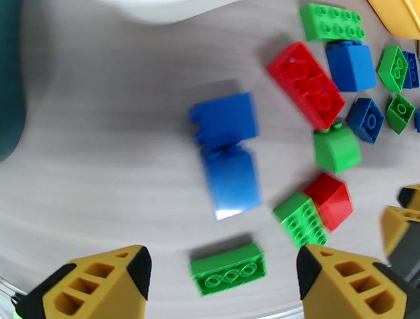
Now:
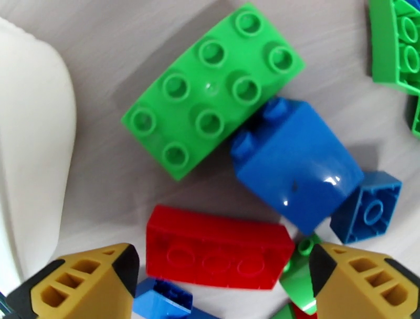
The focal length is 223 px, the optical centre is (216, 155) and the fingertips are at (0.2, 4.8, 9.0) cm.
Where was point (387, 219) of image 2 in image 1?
[376, 134]
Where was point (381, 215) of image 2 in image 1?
[374, 127]
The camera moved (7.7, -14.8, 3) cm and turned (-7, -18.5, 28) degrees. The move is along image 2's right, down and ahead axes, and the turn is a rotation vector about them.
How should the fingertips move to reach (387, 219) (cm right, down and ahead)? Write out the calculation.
Match in image 1: (376, 134)
Lens distortion: too large to triangulate
Estimated depth ~ 8.5 cm
Right of the camera ~ 9.0 cm
Down from the camera ~ 3.4 cm
From the fingertips = (right, down, depth) - fingertips = (9.0, 3.4, 8.5) - (0.2, 4.8, 9.0) = (8.8, -1.4, -0.5) cm
Between the fingers? no
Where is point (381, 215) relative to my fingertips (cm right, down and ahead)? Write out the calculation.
Match in image 1: (374, 127)
Lens distortion: too large to triangulate
Estimated depth ~ 8.8 cm
Right of the camera ~ 8.7 cm
Down from the camera ~ 3.2 cm
From the fingertips = (right, down, depth) - fingertips = (8.7, 3.2, 8.8) - (0.2, 4.8, 9.0) = (8.5, -1.6, -0.2) cm
Between the fingers? no
